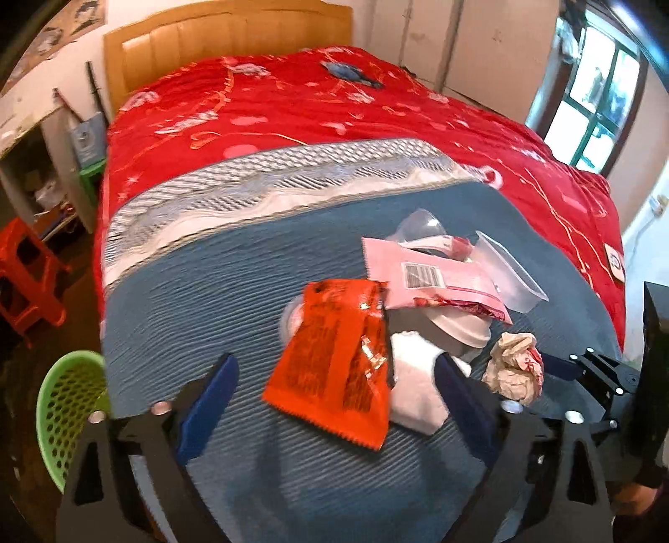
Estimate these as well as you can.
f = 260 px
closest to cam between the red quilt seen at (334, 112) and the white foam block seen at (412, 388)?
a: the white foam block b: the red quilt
a
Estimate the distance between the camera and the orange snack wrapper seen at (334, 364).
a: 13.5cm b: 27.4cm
a
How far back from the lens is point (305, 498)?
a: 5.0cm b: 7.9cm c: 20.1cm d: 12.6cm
d
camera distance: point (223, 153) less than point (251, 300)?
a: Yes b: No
b
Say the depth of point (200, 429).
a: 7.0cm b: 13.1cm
a
